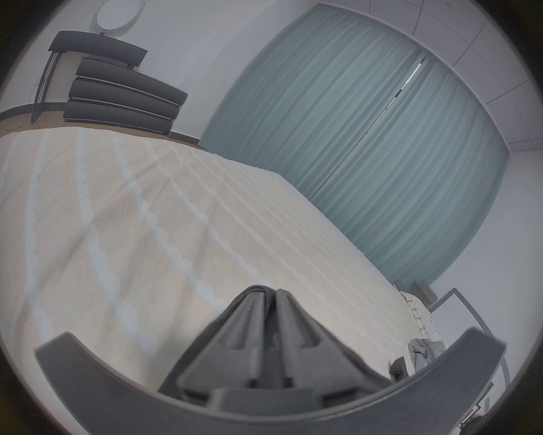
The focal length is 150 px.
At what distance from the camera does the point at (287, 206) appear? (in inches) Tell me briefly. The point at (287, 206) lies at roughly 23.0 inches from the camera.
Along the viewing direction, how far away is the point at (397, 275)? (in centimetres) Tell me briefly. The point at (397, 275) appears at a camera distance of 115.9 centimetres.
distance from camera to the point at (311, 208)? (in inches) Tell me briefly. The point at (311, 208) sits 35.7 inches from the camera.
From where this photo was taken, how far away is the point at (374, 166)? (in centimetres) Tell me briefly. From where the picture was taken, the point at (374, 166) is about 110.4 centimetres away.
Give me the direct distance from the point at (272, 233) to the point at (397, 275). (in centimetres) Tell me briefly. The distance of the point at (272, 233) from the point at (397, 275) is about 164.5 centimetres.
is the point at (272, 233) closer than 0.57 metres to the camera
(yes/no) yes
